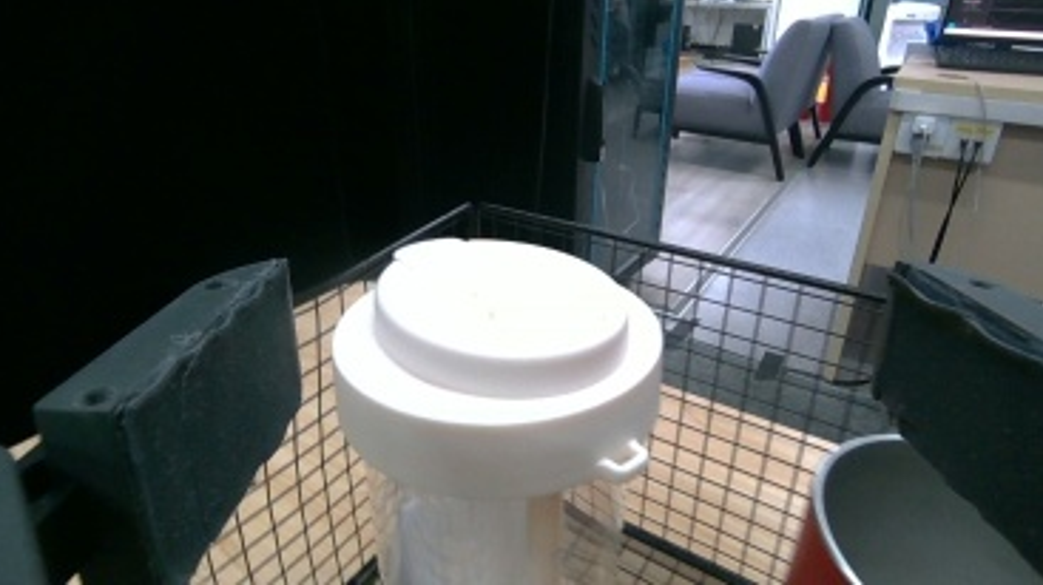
Operator: How much jaw opening does the white lid @ (x=498, y=345) require?
Robot: 74 millimeters
Operator: Tell me the distance from the camera to the white lid @ (x=498, y=345).
Robot: 134 millimeters
